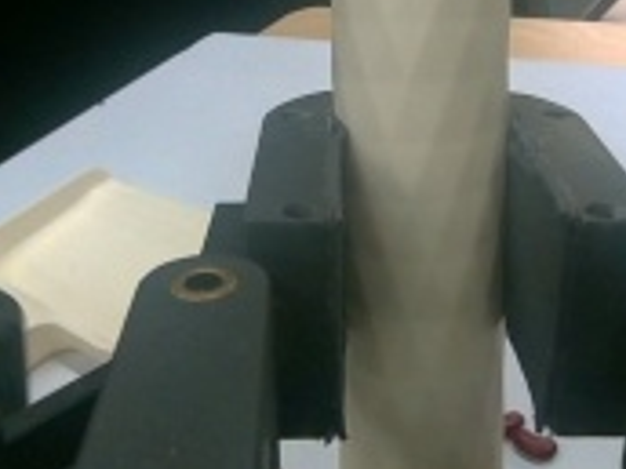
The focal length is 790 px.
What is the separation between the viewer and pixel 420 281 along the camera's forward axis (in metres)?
0.090

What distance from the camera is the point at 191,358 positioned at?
0.063 m

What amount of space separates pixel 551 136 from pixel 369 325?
0.100 ft

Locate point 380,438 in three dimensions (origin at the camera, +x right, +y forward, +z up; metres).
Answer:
(0.008, 0.094, -0.023)

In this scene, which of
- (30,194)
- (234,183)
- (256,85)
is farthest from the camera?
(256,85)

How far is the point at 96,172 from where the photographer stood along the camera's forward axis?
18.72 inches

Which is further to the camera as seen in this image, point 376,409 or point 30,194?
point 30,194

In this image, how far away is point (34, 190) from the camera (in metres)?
0.501

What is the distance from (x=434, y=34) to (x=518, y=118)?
1.8cm

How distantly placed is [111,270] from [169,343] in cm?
35.3

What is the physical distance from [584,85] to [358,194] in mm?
382

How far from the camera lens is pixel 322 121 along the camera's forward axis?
0.096m

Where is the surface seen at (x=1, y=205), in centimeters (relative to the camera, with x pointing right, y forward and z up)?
(-18.9, 49.4, 1.9)

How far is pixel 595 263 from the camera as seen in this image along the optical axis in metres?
0.075

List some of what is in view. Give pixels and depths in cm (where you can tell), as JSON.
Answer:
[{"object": "red bean", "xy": [525, 438]}, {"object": "cream dustpan", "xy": [81, 238], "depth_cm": 43.7}, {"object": "brush handle", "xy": [416, 96], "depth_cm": 8.6}]

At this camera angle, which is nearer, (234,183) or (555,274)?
(555,274)

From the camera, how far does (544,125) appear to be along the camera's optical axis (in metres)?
0.093

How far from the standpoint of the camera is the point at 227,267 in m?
0.074
